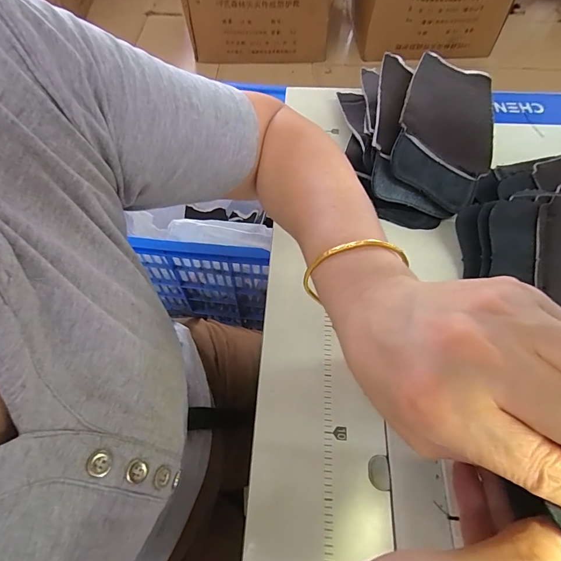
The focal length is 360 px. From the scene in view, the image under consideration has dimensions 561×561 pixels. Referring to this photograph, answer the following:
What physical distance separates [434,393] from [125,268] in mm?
189

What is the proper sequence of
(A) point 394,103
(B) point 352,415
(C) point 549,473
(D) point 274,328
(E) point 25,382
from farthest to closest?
1. (A) point 394,103
2. (D) point 274,328
3. (B) point 352,415
4. (E) point 25,382
5. (C) point 549,473

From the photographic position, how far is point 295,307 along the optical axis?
36.3 centimetres

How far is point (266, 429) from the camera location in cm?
31.5

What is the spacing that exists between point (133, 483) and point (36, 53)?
0.739ft

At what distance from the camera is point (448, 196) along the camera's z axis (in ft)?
1.336

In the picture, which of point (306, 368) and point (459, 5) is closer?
point (306, 368)

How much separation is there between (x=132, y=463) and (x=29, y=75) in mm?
206

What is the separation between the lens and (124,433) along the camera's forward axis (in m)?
0.205

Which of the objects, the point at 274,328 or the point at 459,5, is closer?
the point at 274,328

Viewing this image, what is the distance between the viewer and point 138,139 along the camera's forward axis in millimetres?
221

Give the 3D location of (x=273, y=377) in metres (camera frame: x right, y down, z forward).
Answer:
(-0.006, 0.091, 0.339)

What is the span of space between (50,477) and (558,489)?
209mm

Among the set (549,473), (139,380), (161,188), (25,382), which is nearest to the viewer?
(549,473)

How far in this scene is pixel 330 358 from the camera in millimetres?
345

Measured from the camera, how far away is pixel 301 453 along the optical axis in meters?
0.304

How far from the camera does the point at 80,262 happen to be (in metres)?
0.200

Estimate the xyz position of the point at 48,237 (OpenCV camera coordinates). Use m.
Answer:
(-0.121, -0.022, 0.187)

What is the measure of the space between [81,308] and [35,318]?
20 millimetres

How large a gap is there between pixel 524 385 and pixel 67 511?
0.674ft

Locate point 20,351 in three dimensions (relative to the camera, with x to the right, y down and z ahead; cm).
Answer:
(-12.1, 3.3, 16.6)

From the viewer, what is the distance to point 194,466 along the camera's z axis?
0.355 metres

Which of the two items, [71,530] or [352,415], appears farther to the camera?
[352,415]
